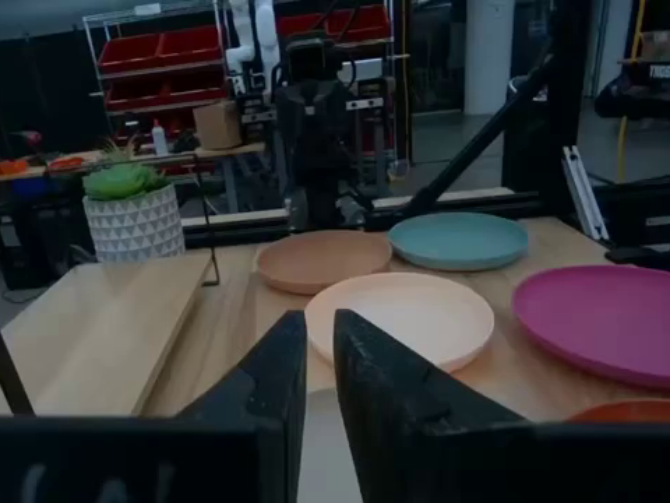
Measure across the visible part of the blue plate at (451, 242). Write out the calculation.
True size ~ 17.7 cm
Edge pixels: (390, 241), (526, 241)
Apparent size = 526 - 390 = 136 px
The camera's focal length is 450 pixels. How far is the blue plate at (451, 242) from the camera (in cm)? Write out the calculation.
Depth = focal length * true size / apparent size = 450 * 17.7 / 136 = 58.6 cm
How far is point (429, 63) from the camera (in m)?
4.71
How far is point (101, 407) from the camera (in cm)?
34.1
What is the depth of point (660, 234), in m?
0.70
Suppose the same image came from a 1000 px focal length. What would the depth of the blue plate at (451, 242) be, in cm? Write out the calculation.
Depth = focal length * true size / apparent size = 1000 * 17.7 / 136 = 130.1 cm
